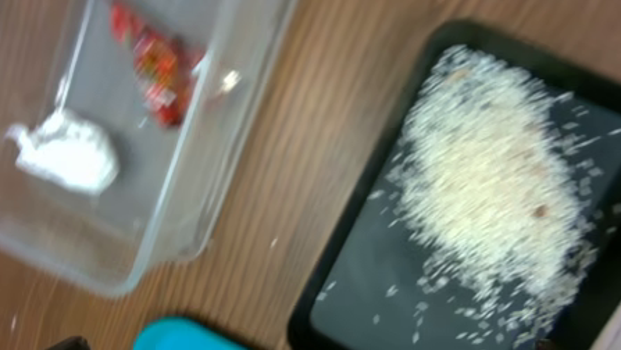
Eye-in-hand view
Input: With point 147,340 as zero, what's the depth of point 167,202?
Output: -117 mm.
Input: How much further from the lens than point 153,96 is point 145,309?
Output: 81 mm.
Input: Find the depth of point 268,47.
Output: 364 mm.
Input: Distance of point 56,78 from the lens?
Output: 402 mm.
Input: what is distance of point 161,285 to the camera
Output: 406 mm.
